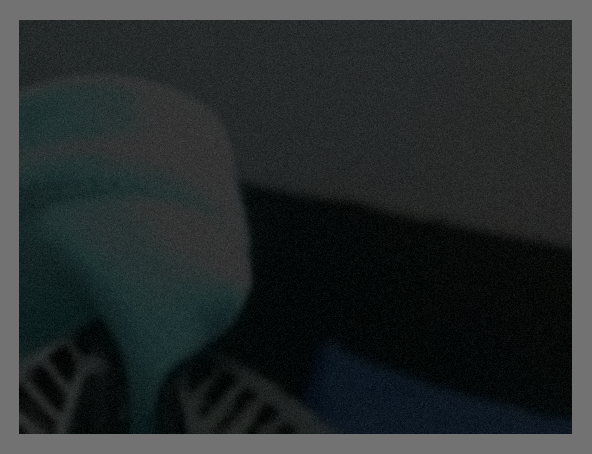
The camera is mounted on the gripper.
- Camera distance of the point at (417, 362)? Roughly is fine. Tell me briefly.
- About 48 cm from the camera.
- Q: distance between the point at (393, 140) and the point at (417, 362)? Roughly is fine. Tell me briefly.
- Best guess: 12 cm.
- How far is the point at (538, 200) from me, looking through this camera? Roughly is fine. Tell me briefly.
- Roughly 55 cm.
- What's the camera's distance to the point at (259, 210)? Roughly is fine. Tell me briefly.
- That's 51 cm.
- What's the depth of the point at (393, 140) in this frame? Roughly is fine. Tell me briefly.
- Its depth is about 52 cm.
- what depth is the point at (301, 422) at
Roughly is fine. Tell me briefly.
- Close to 11 cm.
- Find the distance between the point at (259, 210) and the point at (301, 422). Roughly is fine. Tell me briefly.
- Looks like 40 cm.
